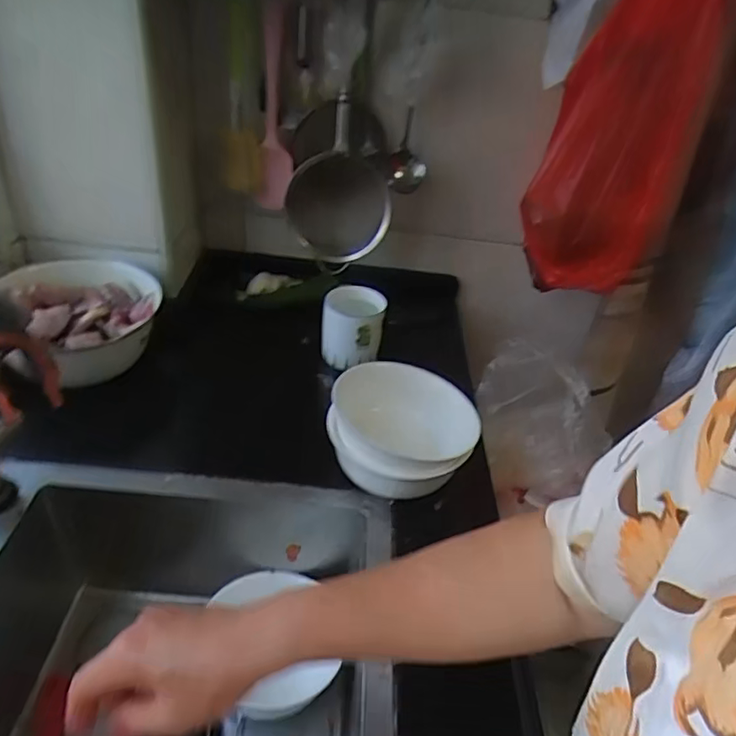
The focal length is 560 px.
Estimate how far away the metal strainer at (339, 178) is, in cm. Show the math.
Edges: (345, 92), (341, 267)
Physical size: about 24.2 cm
Size in pixels = sqrt((345 - 341)^2 + (267 - 92)^2) = 175 px
Depth = focal length * physical size / size in pixels = 560 * 24.2 / 175 = 77.4 cm
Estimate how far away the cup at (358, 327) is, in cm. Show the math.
Edges: (343, 284), (343, 370)
Physical size: about 11.4 cm
Size in pixels = 370 - 284 = 86 px
Depth = focal length * physical size / size in pixels = 560 * 11.4 / 86 = 74.2 cm
